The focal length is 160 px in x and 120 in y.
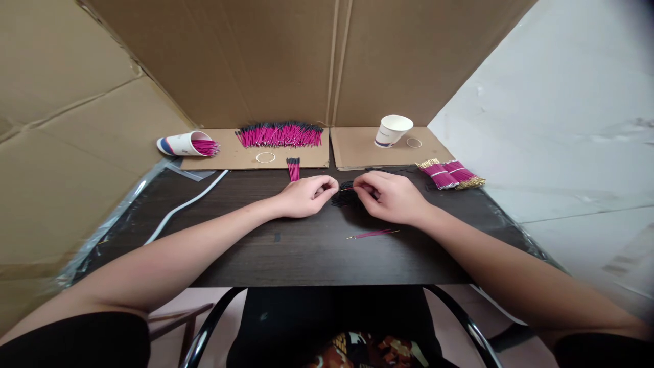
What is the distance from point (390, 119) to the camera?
38.7 centimetres

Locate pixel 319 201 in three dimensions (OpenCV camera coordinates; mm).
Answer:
(-2, 38, 293)

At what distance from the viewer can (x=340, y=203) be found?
1.139ft

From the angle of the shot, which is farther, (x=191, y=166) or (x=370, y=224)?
(x=191, y=166)

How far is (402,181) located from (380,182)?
3.3cm

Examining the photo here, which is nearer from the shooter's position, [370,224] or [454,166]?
[370,224]

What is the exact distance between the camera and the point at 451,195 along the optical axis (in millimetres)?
373

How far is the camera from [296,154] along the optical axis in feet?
1.380

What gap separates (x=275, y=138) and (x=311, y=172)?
6.27 inches

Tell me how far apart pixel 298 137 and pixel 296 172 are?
5.26 inches

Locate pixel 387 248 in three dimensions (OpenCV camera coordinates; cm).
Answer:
(11.9, 15.0, 29.1)

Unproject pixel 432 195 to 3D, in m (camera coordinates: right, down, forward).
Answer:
(0.254, 0.030, 0.369)

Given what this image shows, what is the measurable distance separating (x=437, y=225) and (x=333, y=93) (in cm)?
42.6

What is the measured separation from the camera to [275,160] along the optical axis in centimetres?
40.7

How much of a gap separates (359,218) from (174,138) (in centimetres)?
46.3

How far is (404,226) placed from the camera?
31.7 centimetres

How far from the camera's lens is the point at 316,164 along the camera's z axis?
0.405 m

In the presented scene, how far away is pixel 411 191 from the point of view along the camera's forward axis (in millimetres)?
252

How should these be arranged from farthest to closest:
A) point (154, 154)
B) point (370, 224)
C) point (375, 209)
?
1. point (154, 154)
2. point (370, 224)
3. point (375, 209)

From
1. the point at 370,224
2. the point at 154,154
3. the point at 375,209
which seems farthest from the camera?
the point at 154,154

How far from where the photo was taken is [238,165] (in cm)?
39.8

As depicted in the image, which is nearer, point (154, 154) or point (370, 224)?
point (370, 224)

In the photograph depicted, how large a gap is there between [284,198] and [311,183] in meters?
0.058
